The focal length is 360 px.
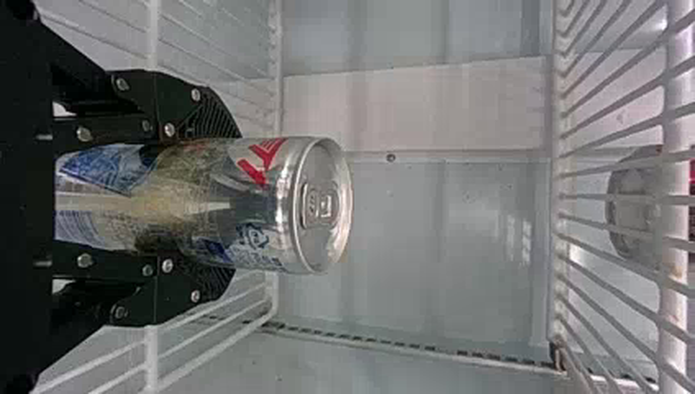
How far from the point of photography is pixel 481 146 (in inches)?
13.29

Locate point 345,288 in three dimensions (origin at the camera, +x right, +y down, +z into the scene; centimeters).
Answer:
(-0.9, 10.2, 39.3)

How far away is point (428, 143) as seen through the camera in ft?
1.15

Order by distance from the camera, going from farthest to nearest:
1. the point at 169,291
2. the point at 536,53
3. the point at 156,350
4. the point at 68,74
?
the point at 536,53, the point at 156,350, the point at 169,291, the point at 68,74

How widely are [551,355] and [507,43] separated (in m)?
0.29

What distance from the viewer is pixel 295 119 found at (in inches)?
15.51

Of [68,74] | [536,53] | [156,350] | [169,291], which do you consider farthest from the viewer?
[536,53]

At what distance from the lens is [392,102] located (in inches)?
14.19

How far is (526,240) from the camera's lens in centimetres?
34.0

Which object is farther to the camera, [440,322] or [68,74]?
[440,322]

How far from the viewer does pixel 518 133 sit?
32.7cm

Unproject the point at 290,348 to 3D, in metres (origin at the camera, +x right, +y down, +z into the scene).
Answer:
(-0.059, 0.146, 0.337)

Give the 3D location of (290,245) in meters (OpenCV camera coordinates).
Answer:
(-0.021, 0.017, 0.118)

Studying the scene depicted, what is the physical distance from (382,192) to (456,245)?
9.3 cm

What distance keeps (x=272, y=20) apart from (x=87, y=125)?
1.073ft

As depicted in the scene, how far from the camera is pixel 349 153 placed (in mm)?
380

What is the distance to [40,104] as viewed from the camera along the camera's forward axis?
0.264 feet

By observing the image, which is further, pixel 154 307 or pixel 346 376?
pixel 346 376

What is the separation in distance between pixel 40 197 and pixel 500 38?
1.215 feet

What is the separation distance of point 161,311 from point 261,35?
1.148 ft

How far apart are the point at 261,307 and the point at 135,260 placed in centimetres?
29.2

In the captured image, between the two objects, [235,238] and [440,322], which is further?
[440,322]

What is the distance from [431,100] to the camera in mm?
348
